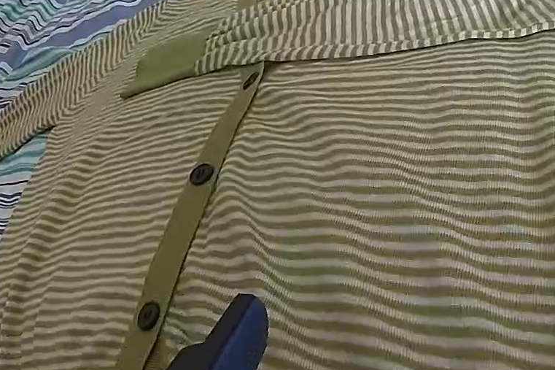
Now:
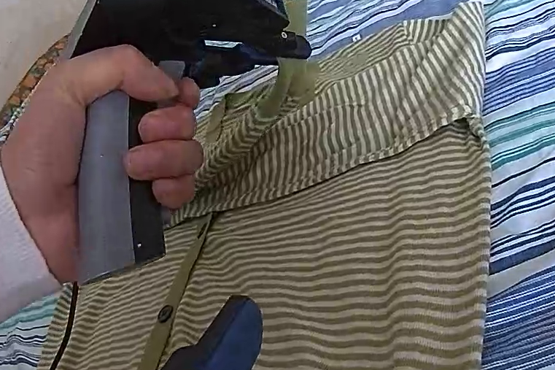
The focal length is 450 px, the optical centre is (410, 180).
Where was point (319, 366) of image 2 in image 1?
[461, 259]
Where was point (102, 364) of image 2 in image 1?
[99, 234]
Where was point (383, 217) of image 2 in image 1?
[518, 98]
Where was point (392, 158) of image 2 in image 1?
[511, 40]
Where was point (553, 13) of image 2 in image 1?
out of view
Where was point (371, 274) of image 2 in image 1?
[515, 158]
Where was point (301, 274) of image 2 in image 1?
[412, 145]
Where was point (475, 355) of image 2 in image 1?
out of view
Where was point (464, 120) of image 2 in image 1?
out of view
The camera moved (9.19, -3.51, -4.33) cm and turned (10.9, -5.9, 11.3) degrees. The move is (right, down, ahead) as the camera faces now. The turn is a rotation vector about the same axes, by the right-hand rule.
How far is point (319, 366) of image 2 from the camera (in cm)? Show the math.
Same point in image 1: (461, 259)
Lens distortion: too large to triangulate
Depth by eye ≈ 20.6 cm
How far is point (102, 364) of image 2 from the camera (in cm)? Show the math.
Same point in image 1: (99, 234)
Lens distortion: too large to triangulate
Depth by eye ≈ 27.8 cm
